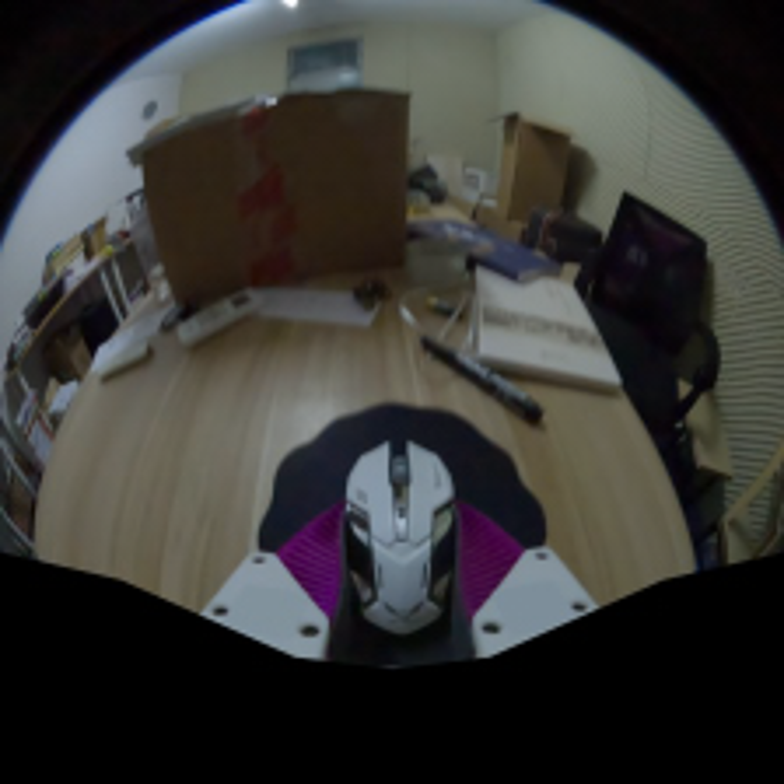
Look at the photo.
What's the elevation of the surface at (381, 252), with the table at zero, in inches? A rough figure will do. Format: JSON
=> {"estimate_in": 1}
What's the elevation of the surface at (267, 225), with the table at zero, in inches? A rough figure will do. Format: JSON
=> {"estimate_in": 4}
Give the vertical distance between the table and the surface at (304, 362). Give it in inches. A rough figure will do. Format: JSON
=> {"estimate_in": 0}
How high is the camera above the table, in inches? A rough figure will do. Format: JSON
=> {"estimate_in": 8}
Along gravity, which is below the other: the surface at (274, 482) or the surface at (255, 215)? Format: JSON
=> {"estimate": "surface at (274, 482)"}
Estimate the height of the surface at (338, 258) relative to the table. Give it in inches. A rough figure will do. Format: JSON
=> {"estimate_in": 1}
